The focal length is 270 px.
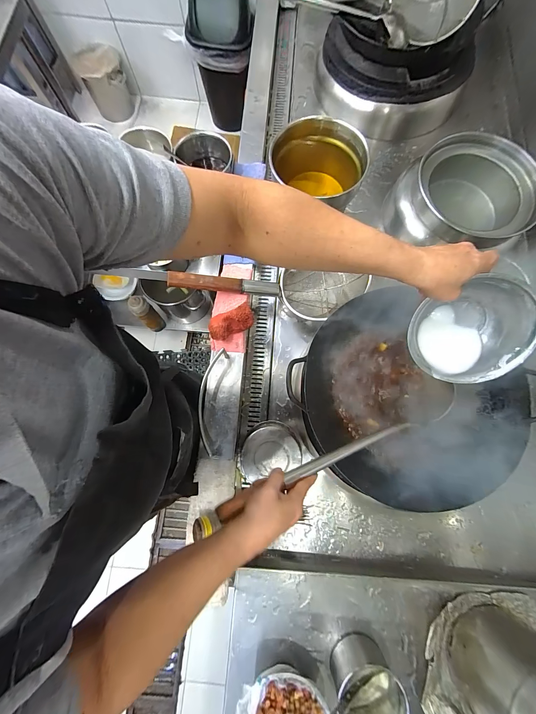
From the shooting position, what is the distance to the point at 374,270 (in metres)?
0.342

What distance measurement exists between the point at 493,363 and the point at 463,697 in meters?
0.656

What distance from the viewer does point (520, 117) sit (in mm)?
1199

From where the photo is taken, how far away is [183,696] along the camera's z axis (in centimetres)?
117.7

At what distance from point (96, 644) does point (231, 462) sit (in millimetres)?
352

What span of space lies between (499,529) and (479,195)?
88.9cm

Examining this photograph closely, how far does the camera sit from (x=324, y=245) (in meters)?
0.316

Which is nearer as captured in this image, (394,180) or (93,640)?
(93,640)

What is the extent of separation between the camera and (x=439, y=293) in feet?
1.171

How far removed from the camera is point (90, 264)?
0.780 feet

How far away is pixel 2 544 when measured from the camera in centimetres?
15.5

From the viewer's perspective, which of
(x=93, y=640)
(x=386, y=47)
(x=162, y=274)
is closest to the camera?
(x=93, y=640)

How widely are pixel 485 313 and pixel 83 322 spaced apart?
569mm

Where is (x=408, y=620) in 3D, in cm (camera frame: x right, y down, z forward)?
(29.7, 55.3, 56.2)

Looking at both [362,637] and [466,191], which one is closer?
[362,637]

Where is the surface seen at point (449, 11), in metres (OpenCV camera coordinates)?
(0.573, -1.084, 0.837)

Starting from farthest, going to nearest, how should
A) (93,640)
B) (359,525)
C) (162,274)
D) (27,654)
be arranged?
(162,274), (359,525), (93,640), (27,654)

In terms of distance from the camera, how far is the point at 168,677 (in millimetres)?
1216

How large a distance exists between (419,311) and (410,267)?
0.116 metres

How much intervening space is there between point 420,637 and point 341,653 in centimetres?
17.2

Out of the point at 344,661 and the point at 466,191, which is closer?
the point at 344,661

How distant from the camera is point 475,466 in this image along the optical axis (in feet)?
1.556

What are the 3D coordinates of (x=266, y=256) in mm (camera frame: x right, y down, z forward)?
(0, -128, 341)
